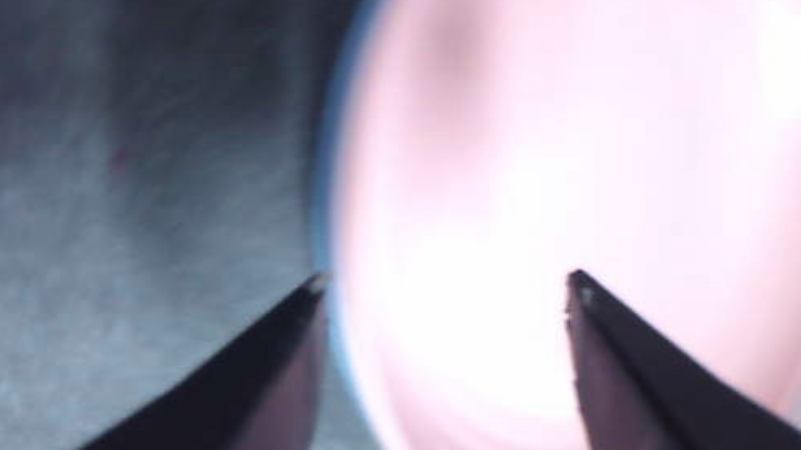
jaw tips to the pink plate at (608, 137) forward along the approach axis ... 10.1 cm
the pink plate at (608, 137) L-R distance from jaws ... right 4.7 cm
